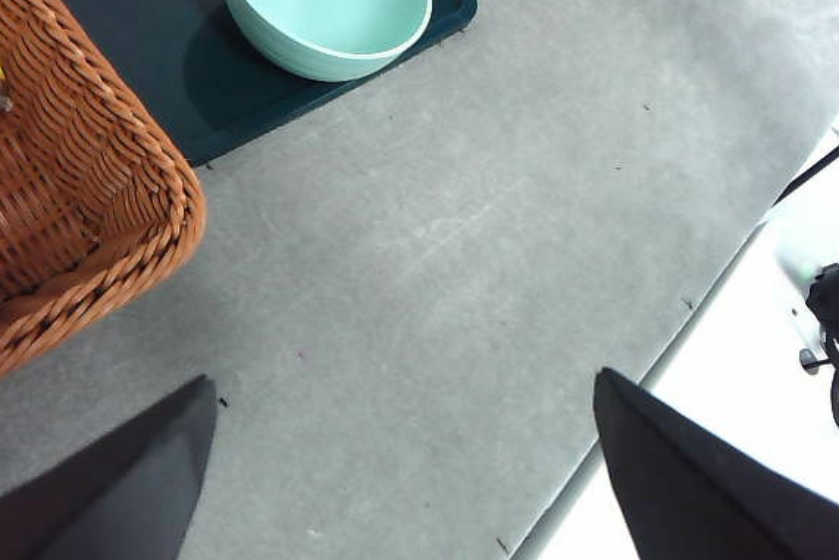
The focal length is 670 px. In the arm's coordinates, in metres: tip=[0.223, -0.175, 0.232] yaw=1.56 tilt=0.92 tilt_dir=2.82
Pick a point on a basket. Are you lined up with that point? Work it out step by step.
Basket: pixel (60, 215)
Where the gripper would land if lowered straight down: (239, 512)
Gap right in the picture ≈ -0.096 m
Gap up in the picture ≈ 0.120 m
Picture right, in the arm's axes = (cos(yaw), sin(yaw)) = (cos(1.56), sin(1.56)) = (0.011, 1.000)
Picture up, in the arm's axes = (-sin(yaw), cos(yaw)) = (-1.000, 0.011)
Move = gap right · picture right + gap up · picture up = -0.096 · (0.011, 1.000) + 0.120 · (-1.000, 0.011) = (-0.121, -0.095) m
Target = tip + move = (0.223, -0.175) + (-0.121, -0.095) = (0.102, -0.270) m
Length of the move = √((-0.121)² + (-0.095)²) = 0.154 m
Lined up (within 0.02 m)? 0.154 ≥ 0.02, so no
